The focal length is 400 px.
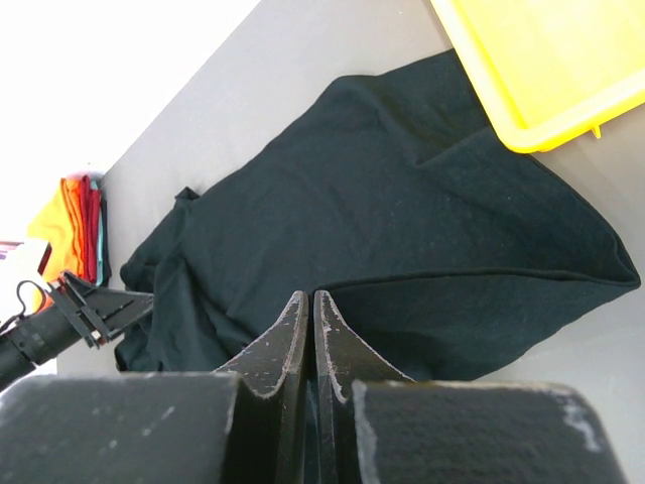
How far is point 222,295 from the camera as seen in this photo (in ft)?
1.63

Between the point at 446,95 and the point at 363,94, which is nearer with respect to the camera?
the point at 446,95

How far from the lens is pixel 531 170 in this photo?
0.889 feet

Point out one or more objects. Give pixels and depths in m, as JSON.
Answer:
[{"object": "shirt", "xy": [443, 192], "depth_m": 0.334}]

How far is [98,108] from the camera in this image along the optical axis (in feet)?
2.03

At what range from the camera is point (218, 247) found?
0.51 m

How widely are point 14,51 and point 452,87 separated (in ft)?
1.79

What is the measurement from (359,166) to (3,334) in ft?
1.41

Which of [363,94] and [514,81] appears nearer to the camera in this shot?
[514,81]

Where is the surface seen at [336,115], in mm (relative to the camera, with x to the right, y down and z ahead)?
(14, -136, 414)

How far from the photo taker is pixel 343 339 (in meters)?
0.10

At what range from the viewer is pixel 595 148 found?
10.72 inches

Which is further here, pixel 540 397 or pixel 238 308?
pixel 238 308

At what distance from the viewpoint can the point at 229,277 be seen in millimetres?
491

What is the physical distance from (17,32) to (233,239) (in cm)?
36.7

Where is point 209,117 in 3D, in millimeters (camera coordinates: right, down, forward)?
(-163, -184, 565)

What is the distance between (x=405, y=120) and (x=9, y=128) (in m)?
0.62

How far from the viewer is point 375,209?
1.229ft
